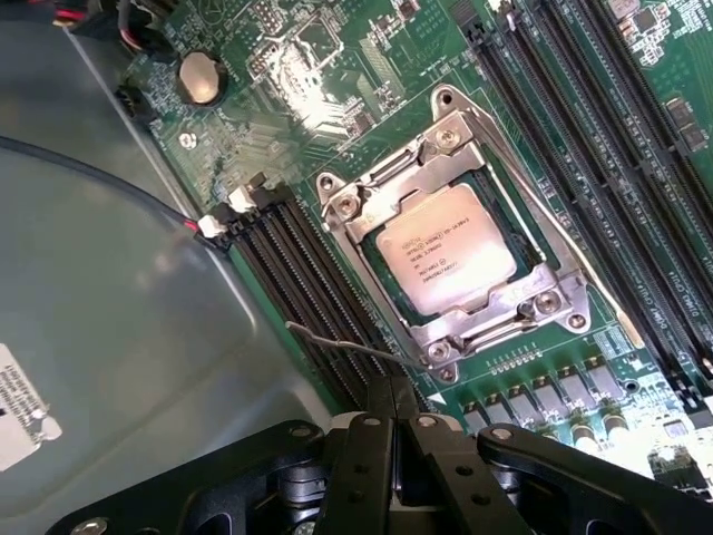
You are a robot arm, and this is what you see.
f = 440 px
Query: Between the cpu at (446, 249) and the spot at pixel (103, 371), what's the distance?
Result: ~12.4 cm
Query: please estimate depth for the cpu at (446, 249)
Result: ~16.4 cm
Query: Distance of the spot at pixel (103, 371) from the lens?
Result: ~13.9 cm
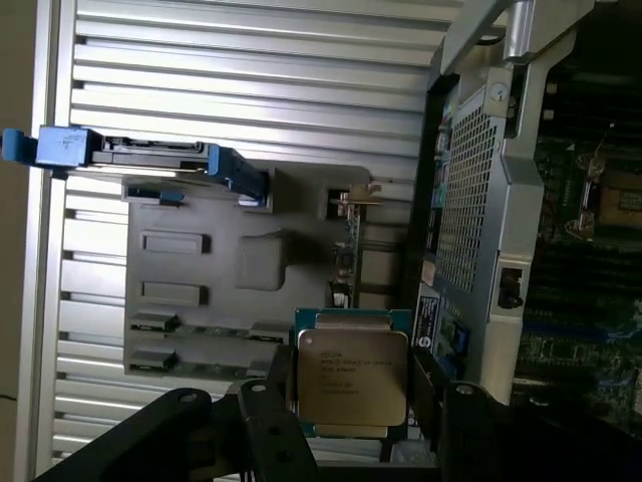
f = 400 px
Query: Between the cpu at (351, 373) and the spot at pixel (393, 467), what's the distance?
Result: ~5.9 cm
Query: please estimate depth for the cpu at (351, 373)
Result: ~14.1 cm
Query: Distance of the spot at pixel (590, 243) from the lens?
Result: ~33.2 cm
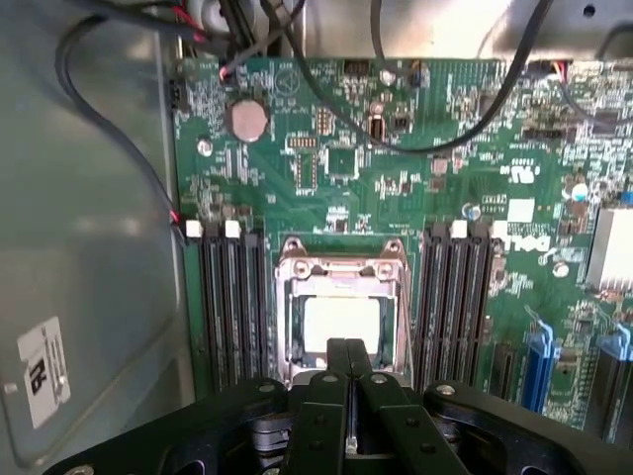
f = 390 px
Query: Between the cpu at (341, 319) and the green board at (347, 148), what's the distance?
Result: ~9.4 cm
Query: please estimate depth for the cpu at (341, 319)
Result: ~22.1 cm
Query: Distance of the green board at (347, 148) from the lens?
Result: ~20.5 cm
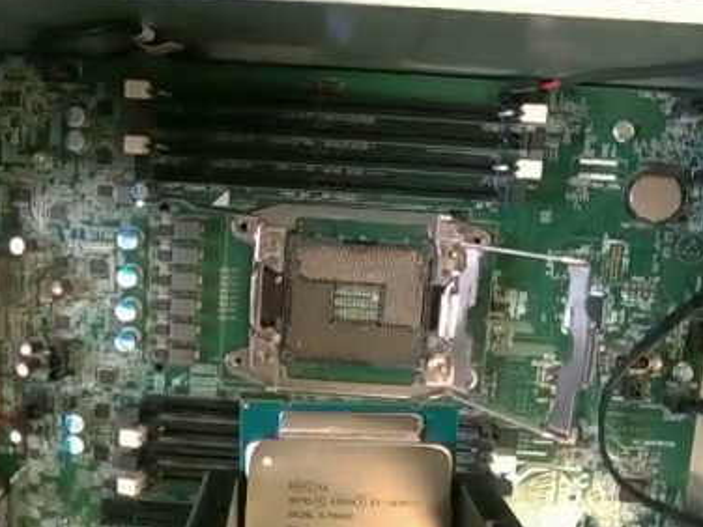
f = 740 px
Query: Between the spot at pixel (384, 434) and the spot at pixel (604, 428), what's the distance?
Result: ~18.5 cm
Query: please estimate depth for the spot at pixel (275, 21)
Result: ~23.5 cm
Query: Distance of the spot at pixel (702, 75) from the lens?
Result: ~27.6 cm
